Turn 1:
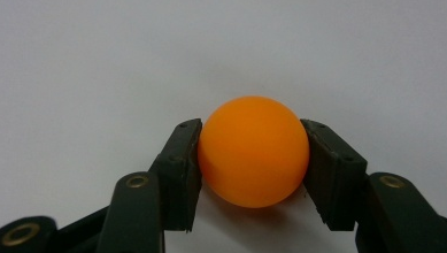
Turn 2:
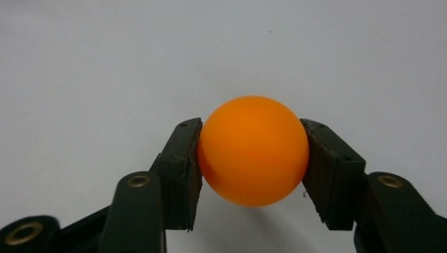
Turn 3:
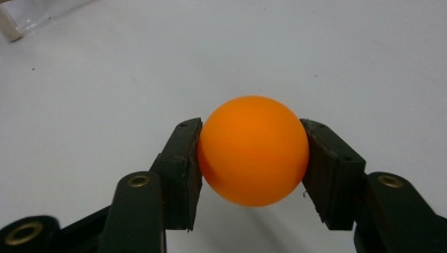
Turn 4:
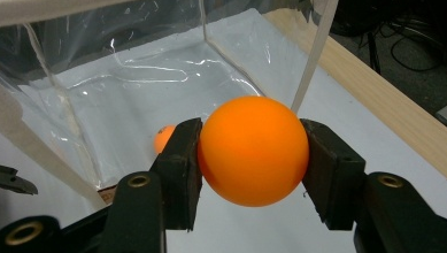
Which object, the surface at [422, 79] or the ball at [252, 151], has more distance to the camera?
the surface at [422, 79]

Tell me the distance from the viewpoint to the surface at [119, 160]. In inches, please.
11.6 inches

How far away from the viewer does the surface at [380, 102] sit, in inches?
14.8 inches

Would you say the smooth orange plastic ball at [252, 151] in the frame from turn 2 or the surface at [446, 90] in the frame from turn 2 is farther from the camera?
the surface at [446, 90] in the frame from turn 2

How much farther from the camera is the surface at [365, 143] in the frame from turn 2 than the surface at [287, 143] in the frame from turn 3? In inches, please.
3.4 inches

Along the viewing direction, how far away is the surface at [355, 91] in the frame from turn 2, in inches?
6.7 inches

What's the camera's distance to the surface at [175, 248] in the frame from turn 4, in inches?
9.6 inches

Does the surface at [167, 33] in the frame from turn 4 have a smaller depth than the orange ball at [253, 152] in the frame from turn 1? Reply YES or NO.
NO

